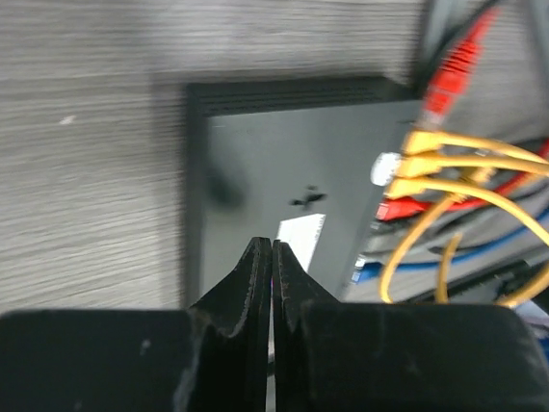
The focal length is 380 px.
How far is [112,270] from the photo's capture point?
0.174m

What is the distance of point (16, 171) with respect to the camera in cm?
12.8

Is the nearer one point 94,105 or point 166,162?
point 94,105

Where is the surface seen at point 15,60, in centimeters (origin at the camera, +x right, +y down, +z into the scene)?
(-7.5, -4.2, 10.8)

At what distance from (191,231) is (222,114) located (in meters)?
0.063

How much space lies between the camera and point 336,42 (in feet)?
0.507

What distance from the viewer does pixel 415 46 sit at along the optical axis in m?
0.176

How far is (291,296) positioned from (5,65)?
104mm

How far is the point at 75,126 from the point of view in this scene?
5.02 inches

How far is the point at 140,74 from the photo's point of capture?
0.127 meters

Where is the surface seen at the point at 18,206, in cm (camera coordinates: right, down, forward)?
(-9.2, 0.0, 13.5)

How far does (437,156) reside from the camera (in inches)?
7.88

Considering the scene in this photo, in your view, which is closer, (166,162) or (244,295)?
(244,295)

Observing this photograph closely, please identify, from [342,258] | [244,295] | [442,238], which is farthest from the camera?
[442,238]

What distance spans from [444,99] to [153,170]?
0.446 ft

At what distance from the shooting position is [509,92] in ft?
0.773

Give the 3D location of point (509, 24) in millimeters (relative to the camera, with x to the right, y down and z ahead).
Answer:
(126, -97, 197)

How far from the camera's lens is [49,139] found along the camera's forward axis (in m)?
0.126

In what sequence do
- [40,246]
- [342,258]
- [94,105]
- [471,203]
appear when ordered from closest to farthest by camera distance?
[94,105] → [40,246] → [342,258] → [471,203]

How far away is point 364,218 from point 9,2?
6.55 inches

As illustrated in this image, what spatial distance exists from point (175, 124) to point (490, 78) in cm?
18.6

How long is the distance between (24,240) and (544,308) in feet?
2.019

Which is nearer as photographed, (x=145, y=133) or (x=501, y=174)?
(x=145, y=133)
